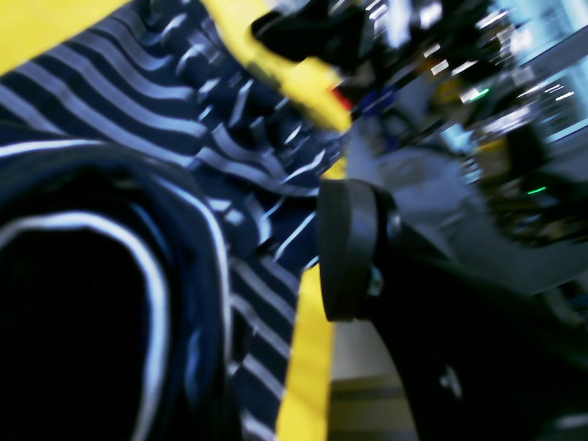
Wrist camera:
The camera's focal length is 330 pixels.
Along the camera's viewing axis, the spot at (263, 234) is 8.7 inches out.
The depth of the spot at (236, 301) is 7.9 inches.
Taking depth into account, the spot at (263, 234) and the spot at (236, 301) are 1.9 inches apart.
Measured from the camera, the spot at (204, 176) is 8.2 inches away.
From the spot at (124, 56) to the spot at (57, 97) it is 2.4 inches.
